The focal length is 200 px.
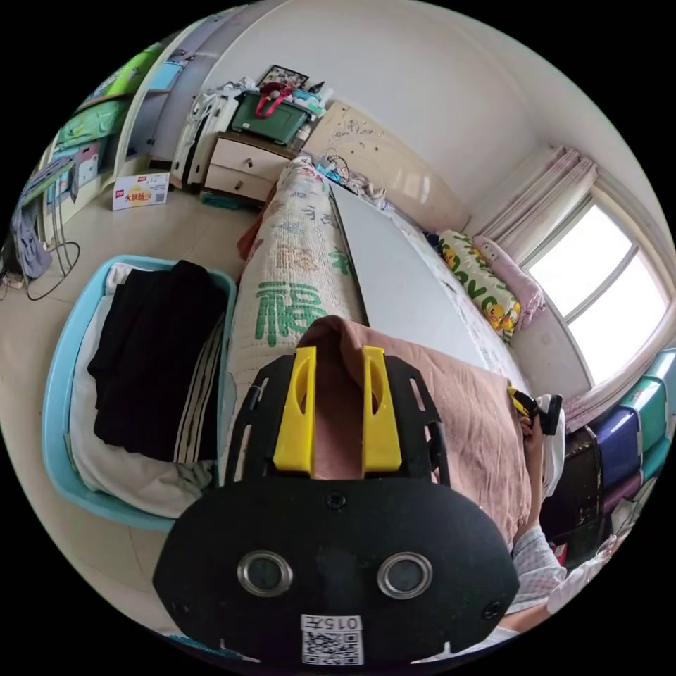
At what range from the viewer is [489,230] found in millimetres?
1838

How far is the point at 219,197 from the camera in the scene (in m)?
1.150

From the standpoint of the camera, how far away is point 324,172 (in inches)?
44.91

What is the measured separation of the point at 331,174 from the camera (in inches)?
46.33

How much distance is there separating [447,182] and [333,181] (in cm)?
168.3

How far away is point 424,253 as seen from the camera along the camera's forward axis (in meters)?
1.213

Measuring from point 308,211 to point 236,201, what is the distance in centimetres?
123.8

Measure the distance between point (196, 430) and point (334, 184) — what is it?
60.13 inches

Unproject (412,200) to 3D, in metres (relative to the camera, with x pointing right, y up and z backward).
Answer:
(0.878, 1.727, -1.906)

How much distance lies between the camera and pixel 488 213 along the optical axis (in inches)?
71.98

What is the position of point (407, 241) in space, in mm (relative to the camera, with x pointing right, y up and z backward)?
(403, 615, -1048)

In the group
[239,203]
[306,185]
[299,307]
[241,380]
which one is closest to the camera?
[241,380]

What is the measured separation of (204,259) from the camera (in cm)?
94.3

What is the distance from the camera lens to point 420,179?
170.8 centimetres

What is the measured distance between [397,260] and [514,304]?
54.57 inches

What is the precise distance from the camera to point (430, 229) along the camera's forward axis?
2213 mm

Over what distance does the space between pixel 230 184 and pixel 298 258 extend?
4.956ft

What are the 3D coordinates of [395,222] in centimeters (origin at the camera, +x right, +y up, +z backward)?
(43.4, 94.7, -133.9)

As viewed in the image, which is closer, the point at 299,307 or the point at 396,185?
the point at 299,307

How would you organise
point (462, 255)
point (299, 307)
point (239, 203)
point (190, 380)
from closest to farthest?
point (299, 307) → point (190, 380) → point (239, 203) → point (462, 255)

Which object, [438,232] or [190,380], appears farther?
[438,232]

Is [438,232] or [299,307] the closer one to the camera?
[299,307]

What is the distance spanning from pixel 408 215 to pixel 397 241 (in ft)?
5.578
